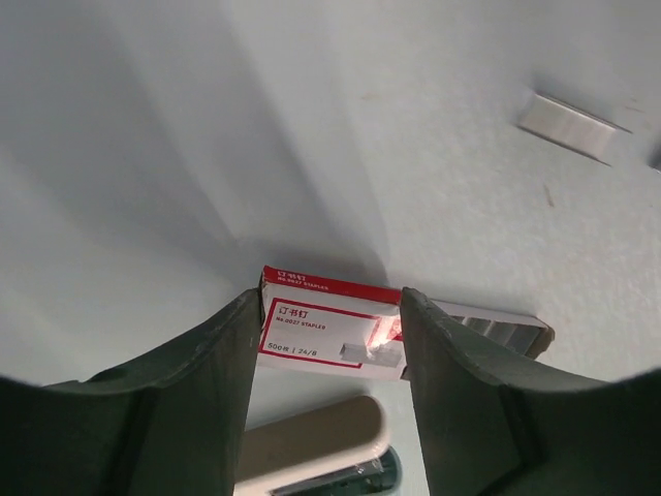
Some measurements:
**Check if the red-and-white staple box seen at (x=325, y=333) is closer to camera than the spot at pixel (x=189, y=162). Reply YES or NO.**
NO.

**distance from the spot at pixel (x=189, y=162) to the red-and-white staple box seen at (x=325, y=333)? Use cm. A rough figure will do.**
8

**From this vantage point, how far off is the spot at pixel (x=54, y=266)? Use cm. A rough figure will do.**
14

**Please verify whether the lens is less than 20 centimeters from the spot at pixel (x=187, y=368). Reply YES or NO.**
YES.

